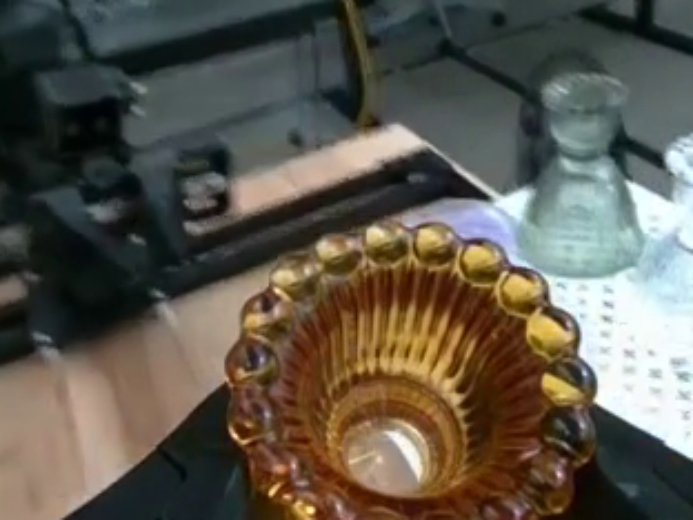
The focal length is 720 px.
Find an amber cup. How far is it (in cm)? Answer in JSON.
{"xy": [409, 374], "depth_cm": 9.6}
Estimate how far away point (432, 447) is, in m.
0.10
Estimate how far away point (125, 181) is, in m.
0.46
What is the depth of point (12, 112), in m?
0.47
